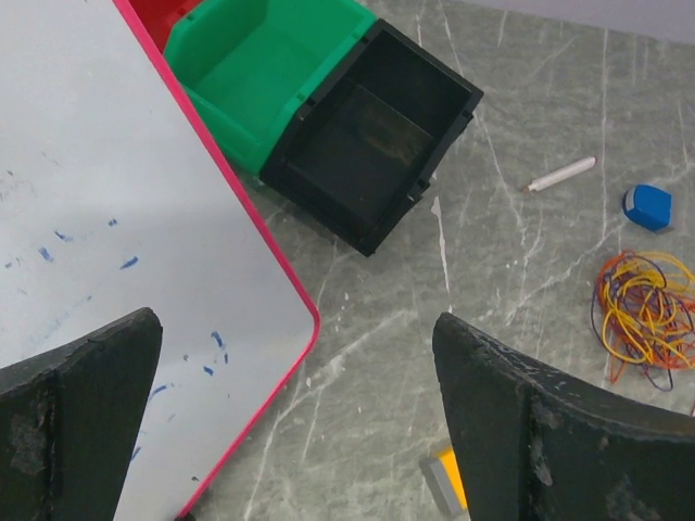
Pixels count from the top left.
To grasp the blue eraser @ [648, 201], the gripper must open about 2.0 inches.
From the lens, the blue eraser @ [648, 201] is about 20.1 inches away.
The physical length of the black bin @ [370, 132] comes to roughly 7.2 inches.
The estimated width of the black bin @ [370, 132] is 4.6 inches.
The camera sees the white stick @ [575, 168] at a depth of 20.4 inches.
